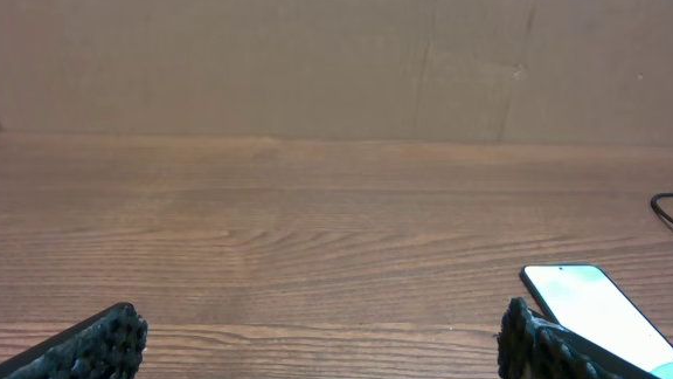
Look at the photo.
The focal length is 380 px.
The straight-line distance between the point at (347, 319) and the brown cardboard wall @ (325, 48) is 40 centimeters.
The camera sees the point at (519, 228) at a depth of 43 centimeters.
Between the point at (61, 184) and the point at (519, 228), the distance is 55 centimeters.
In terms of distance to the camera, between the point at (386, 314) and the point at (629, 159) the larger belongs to the point at (629, 159).
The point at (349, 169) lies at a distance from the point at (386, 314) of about 26 centimeters.
